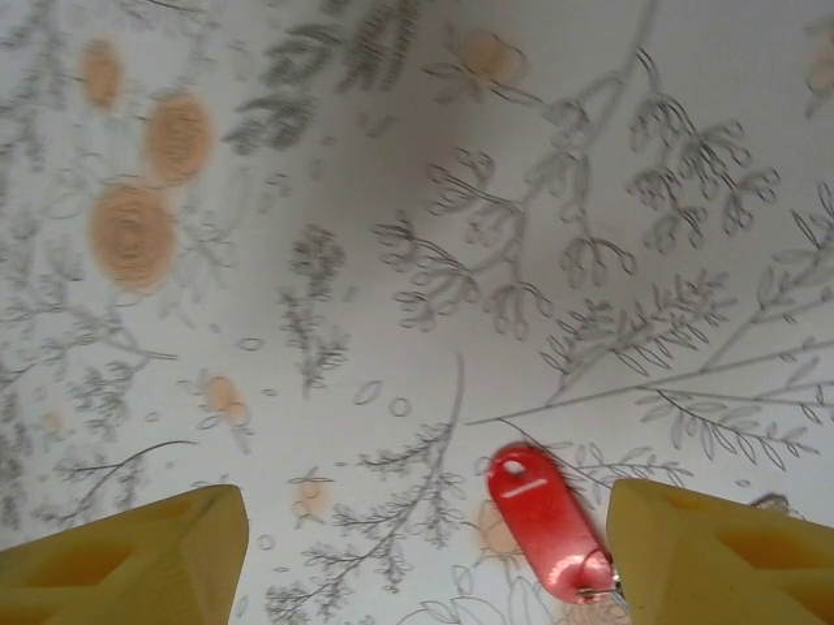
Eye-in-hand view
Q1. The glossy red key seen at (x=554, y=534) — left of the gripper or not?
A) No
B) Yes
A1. A)

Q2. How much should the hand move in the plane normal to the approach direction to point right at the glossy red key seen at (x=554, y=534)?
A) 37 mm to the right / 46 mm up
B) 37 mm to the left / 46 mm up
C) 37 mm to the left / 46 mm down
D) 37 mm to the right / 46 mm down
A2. D)

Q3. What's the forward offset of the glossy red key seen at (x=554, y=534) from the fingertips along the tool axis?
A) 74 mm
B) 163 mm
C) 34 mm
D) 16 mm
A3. C)

